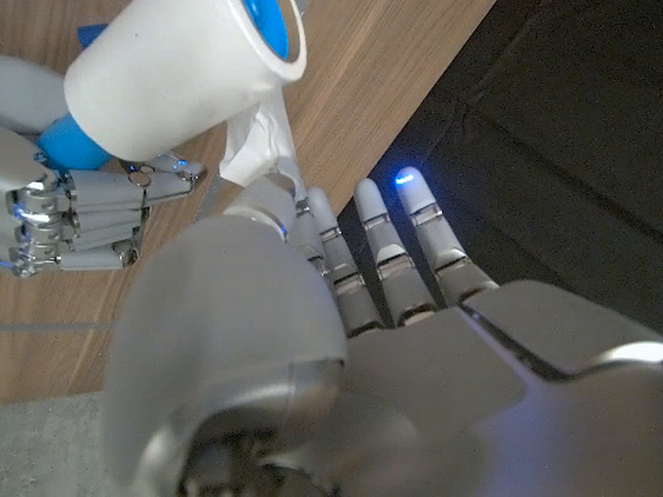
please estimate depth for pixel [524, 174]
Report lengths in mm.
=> 401
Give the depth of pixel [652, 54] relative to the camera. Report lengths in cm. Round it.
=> 33
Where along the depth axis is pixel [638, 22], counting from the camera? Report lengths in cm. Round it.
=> 34
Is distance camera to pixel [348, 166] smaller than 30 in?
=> Yes
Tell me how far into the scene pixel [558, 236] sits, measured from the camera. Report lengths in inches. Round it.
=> 15
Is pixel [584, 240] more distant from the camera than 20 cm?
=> Yes
